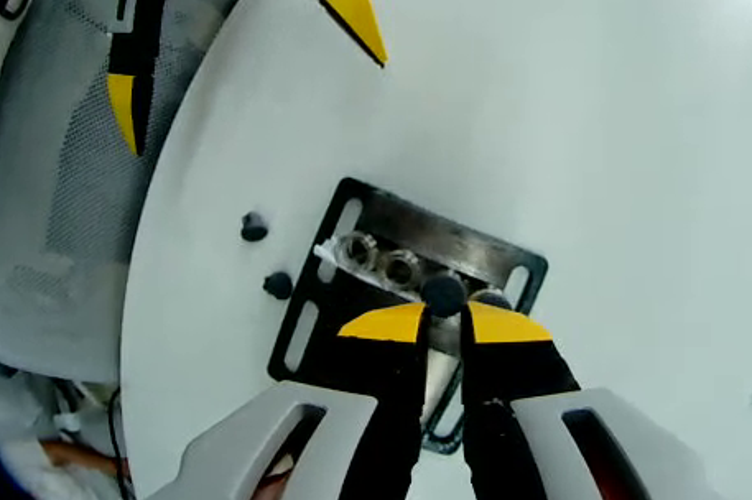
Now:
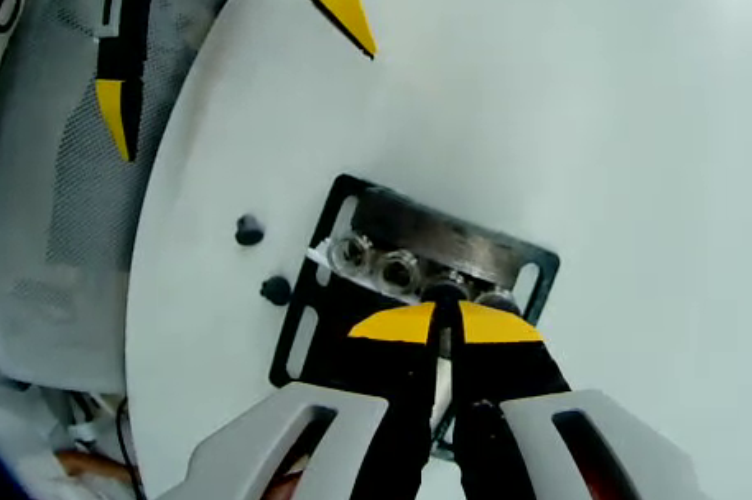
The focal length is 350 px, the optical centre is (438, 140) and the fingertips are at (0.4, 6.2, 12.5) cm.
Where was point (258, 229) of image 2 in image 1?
[263, 226]
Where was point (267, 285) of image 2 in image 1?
[270, 280]
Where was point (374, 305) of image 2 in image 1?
[372, 301]
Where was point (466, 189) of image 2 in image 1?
[464, 194]
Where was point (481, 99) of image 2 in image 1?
[481, 109]
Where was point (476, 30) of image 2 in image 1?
[479, 42]
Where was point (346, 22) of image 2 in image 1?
[359, 30]
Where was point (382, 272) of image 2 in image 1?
[385, 269]
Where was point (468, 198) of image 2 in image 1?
[466, 202]
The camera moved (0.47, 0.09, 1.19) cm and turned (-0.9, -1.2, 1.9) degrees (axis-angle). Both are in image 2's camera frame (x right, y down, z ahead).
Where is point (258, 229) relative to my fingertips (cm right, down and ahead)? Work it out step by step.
Same point in image 1: (263, 226)
Lens distortion: large, but it mostly cancels out here
Without the rotation = (263, 226) rotated by (0.9, 1.2, -1.9) degrees = (276, 225)
Shift in x = 276 - 258 = 18 px
Pixels from centre = 276 - 438 = -162 px
Depth = (focal length * move right - pixels from centre * move ahead) / shift = (350 * 0.47 - (-162) * 1.19) / 18 = (164.5 - (-192.78)) / 18 = 357.28 / 18 = 19.8 cm
Right of the camera: about -11.5 cm
Down from the camera: about 5.7 cm
Offset = (right, down, depth) - fingertips = (-11.5, 5.7, 19.8) - (0.4, 6.2, 12.5) = (-11.9, -0.5, 7.3) cm
Between the fingers? no
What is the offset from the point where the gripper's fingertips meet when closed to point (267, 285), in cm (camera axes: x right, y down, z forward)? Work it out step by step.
Same point in image 1: (270, 280)
Lens distortion: too large to triangulate
Estimated depth: about 18.0 cm
Right of the camera: about -10.3 cm
Down from the camera: about 8.8 cm
Offset = (right, down, depth) - fingertips = (-10.3, 8.8, 18.0) - (0.4, 6.2, 12.5) = (-10.7, 2.6, 5.5) cm
Between the fingers? no
